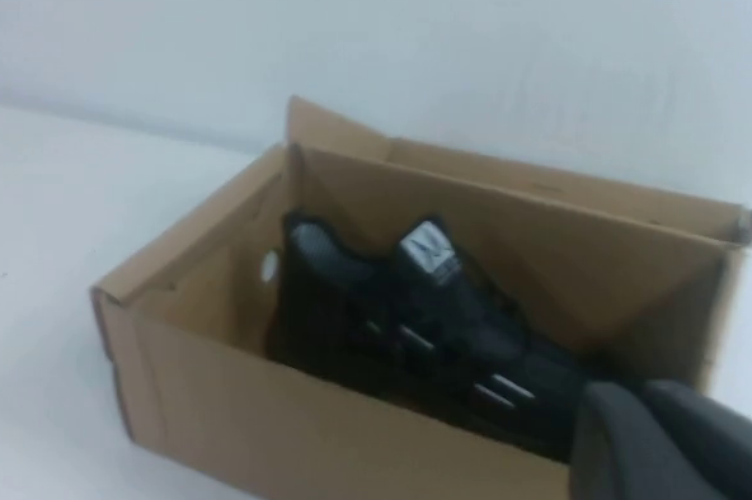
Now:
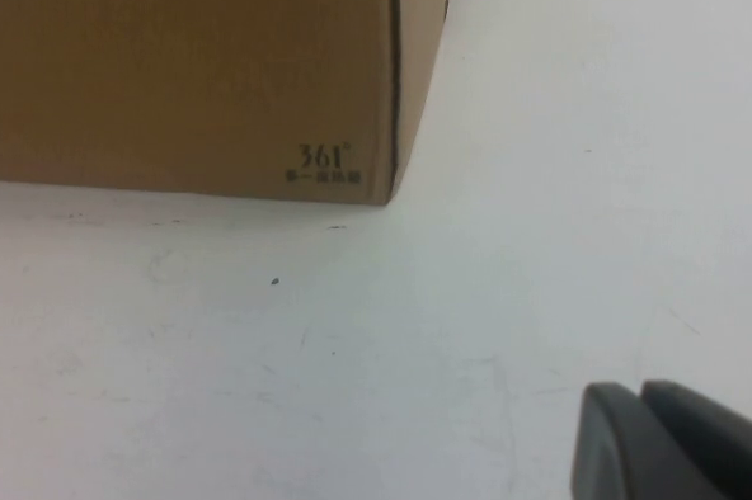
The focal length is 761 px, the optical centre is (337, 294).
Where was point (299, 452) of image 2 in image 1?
out of view
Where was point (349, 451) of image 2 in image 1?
out of view
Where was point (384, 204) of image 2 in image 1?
out of view
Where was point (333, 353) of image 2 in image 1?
out of view
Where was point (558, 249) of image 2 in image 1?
out of view
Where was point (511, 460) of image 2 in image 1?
out of view
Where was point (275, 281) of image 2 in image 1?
out of view
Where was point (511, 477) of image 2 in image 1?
out of view
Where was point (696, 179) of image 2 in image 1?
out of view
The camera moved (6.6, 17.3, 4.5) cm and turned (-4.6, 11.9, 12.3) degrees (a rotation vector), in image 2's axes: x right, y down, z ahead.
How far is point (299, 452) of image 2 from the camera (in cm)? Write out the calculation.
In image 1: out of view, so can't triangulate
Depth by eye ~ 27.0 cm
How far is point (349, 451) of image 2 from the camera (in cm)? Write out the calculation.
In image 1: out of view, so can't triangulate
Depth by eye ~ 26.9 cm
